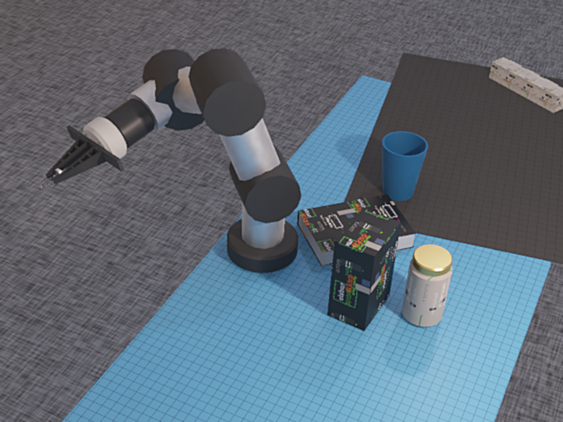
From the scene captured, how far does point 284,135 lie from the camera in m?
2.866

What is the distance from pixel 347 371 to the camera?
1.255 meters

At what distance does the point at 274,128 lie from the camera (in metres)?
2.898

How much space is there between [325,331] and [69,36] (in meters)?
2.403

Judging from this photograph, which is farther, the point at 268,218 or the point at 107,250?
the point at 107,250

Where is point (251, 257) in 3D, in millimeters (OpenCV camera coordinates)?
(-49, 75, 1396)

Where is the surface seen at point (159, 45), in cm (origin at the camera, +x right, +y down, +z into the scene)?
(-47.3, -64.3, 334.2)

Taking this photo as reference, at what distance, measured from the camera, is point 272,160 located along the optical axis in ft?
4.322

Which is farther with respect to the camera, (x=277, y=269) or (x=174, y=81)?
(x=277, y=269)

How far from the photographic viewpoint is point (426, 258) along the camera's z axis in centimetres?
127.5

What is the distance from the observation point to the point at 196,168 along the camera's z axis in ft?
8.852

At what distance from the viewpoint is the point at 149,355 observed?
4.146ft

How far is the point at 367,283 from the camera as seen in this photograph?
126.2 centimetres

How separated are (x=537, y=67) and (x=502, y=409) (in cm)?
174.2

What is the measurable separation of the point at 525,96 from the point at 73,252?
1254 millimetres

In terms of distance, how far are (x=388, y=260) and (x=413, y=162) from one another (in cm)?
28.3

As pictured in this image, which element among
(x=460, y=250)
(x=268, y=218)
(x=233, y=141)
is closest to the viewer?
(x=233, y=141)
